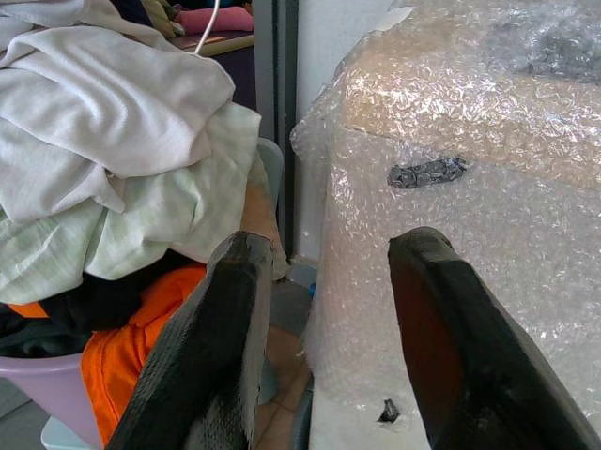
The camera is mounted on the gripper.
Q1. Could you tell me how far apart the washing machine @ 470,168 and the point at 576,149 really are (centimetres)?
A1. 6.2cm

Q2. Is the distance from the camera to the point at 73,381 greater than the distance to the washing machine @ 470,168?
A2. yes

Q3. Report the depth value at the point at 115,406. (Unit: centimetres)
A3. 33.8cm

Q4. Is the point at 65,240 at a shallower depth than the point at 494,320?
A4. no

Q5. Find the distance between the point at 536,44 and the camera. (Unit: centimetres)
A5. 25.2cm

